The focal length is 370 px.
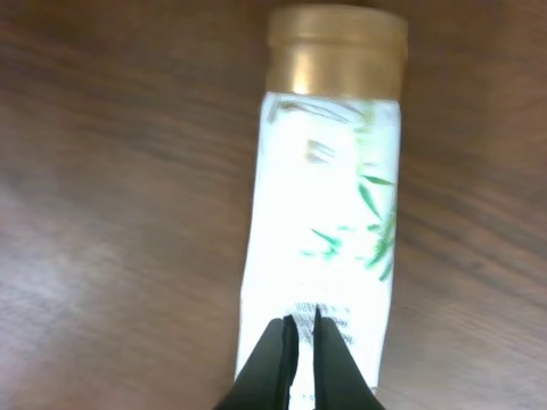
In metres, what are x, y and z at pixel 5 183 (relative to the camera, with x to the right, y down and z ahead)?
(-0.144, -0.011, 0.206)

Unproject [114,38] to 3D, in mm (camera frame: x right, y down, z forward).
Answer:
(-72, -76, 171)

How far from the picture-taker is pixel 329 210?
0.124 metres

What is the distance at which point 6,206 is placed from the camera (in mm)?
209

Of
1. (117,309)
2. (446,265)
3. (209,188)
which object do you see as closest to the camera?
(446,265)

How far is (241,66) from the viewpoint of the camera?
158 millimetres

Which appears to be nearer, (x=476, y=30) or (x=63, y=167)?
(x=476, y=30)

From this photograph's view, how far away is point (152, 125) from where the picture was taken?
0.175m

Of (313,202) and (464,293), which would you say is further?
(464,293)

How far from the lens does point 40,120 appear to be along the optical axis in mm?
191

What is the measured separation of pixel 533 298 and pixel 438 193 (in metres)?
0.059

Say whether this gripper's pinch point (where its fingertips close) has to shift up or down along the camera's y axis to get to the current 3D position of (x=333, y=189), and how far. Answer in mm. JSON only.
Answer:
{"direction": "up", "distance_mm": 40}

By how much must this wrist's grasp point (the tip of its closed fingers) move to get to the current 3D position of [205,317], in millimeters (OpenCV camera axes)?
(-39, 22, 94)

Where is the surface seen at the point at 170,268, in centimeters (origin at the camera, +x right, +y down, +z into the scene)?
(-5.1, 3.2, 18.8)

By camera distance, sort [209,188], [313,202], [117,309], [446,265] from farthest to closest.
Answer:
[117,309] > [209,188] > [446,265] > [313,202]

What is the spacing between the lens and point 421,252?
0.153 meters

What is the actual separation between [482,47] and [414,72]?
26mm

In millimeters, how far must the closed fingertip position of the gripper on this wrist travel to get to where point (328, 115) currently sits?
73

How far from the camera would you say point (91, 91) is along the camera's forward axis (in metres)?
0.180

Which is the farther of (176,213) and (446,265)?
(176,213)

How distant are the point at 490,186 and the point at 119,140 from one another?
0.546ft

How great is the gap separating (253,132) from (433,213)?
8.4cm

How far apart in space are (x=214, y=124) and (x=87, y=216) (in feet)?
0.284

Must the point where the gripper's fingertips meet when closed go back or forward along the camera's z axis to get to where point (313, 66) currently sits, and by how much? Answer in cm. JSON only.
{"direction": "forward", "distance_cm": 3.1}

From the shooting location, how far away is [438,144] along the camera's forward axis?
143mm

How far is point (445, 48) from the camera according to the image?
136 millimetres

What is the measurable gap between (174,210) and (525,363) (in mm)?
171
